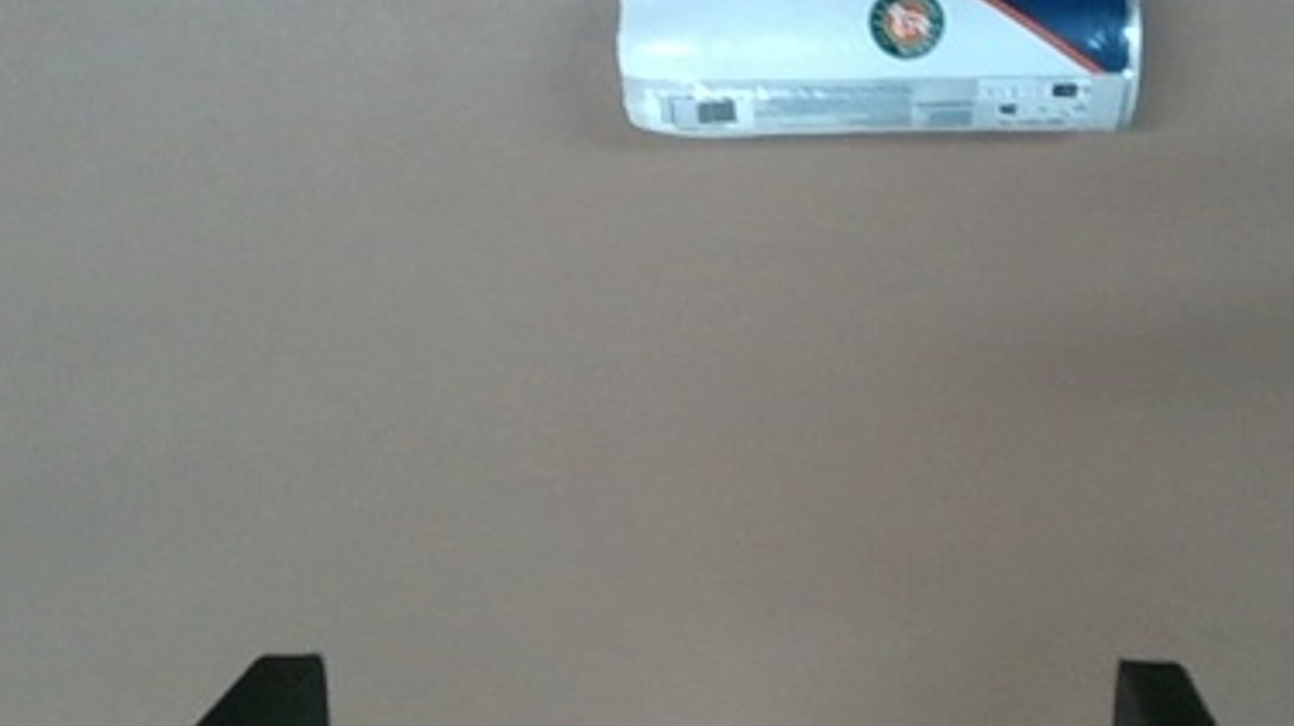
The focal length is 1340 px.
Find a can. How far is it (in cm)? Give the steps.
Position in the image: (807, 46)
Edge pixels: (620, 50), (1140, 42)
Size in pixels = √((1140 − 620)² + (50 − 42)²) = 520 px
Actual size ≈ 20.9 cm
Distance from the camera = focal length × actual size / size in pixels = 1340 × 20.9 / 520 = 53.9 cm
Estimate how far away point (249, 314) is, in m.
0.637
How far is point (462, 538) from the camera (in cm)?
65.0
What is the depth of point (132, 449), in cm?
64.9
